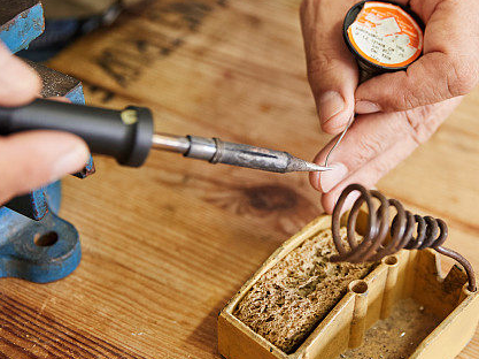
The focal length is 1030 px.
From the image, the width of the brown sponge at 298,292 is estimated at 3 cm.
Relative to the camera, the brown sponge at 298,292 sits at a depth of 43 cm.
